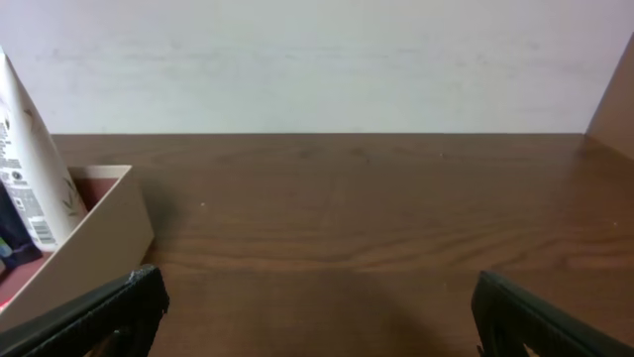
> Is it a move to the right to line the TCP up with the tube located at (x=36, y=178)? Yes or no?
No.
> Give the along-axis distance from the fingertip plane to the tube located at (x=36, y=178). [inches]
6.6
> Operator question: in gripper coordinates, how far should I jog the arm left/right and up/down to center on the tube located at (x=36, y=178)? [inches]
left by 9.2, down by 1.6
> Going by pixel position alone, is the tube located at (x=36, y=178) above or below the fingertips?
Above.
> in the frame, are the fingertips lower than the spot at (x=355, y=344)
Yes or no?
No.
